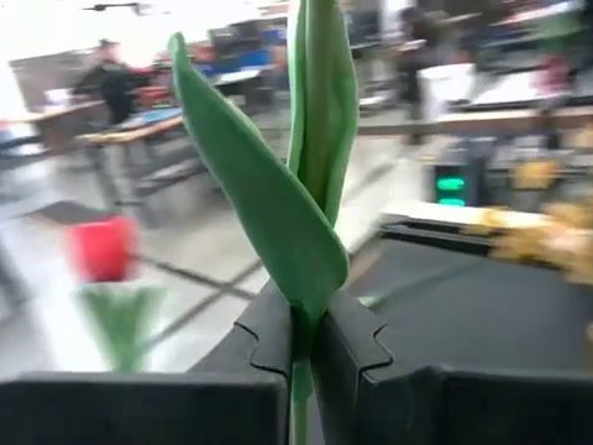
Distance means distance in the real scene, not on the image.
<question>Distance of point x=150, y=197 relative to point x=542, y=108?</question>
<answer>~329.4 centimetres</answer>
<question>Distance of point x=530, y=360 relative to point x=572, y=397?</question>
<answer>~56.7 centimetres</answer>
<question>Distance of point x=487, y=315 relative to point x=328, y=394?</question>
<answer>~59.5 centimetres</answer>
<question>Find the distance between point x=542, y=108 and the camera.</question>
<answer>~155.9 centimetres</answer>
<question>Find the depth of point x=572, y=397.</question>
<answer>~3.7 centimetres</answer>
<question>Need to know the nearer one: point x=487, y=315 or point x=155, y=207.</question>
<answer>point x=487, y=315</answer>
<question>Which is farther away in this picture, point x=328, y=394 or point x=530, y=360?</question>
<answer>point x=530, y=360</answer>
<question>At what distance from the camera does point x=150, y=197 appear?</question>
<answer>~385.0 centimetres</answer>
